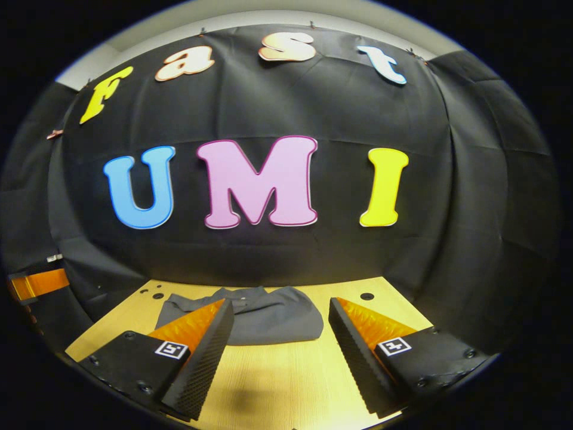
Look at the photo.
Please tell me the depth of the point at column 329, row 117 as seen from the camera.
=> The point at column 329, row 117 sits about 55 cm away.
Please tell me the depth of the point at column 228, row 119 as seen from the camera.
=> The point at column 228, row 119 sits about 52 cm away.
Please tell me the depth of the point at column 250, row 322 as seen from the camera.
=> The point at column 250, row 322 sits about 53 cm away.
